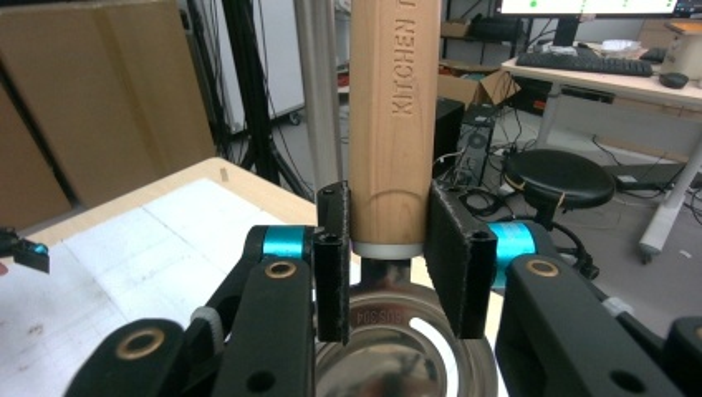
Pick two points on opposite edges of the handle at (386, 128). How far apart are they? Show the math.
True span ≈ 2.2 cm
Endpoints: (349, 128), (432, 130)
Span in the image = √((432 − 349)² + (130 − 128)²) = 83 px
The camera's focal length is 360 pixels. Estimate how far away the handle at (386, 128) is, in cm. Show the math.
Distance = focal length × true span / span in the image = 360 × 2.2 / 83 = 9.5 cm
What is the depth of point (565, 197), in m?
0.968
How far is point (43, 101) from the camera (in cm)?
152.0
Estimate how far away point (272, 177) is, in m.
1.639
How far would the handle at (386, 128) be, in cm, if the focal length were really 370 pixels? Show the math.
Distance = focal length × true span / span in the image = 370 × 2.2 / 83 = 9.8 cm
